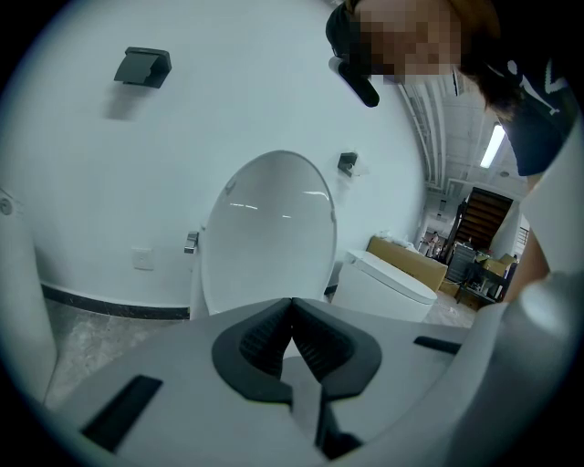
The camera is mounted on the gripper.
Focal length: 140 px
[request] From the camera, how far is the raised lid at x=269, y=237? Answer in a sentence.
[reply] The camera is separated from the raised lid at x=269, y=237 by 322 millimeters.
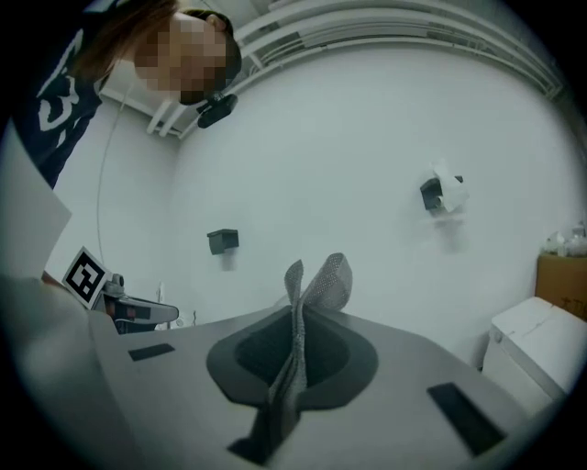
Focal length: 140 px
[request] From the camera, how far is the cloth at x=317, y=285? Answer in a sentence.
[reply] The camera is separated from the cloth at x=317, y=285 by 107 millimeters.
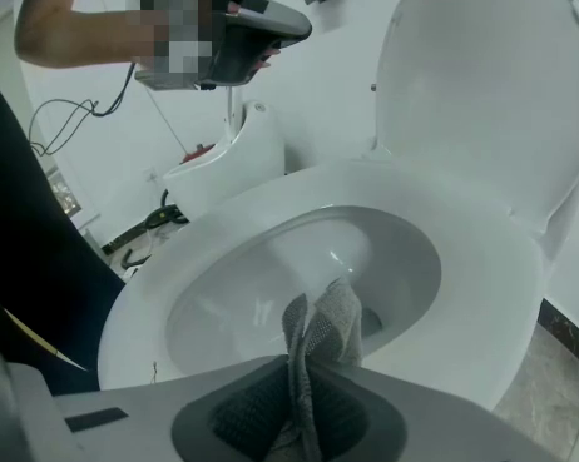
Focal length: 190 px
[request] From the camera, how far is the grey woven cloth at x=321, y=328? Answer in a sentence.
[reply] The camera is separated from the grey woven cloth at x=321, y=328 by 99 millimeters.
